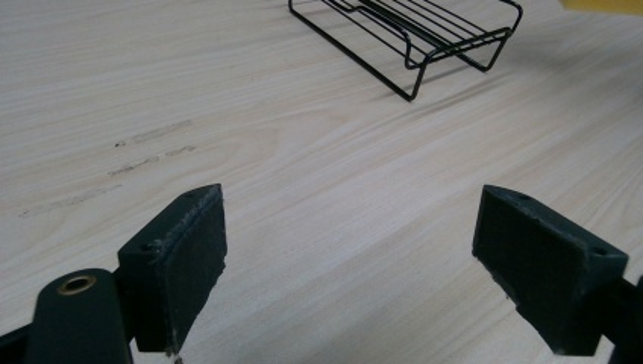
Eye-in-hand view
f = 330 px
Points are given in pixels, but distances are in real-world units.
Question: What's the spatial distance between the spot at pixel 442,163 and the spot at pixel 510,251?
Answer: Best guess: 6.1 inches.

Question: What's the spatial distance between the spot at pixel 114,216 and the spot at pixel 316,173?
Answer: Best guess: 4.7 inches.

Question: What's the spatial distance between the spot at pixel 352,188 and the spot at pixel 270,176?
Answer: Best guess: 2.1 inches.

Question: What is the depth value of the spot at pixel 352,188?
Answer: Roughly 8.3 inches from the viewpoint.

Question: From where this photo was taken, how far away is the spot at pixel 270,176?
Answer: Looks like 8.3 inches.

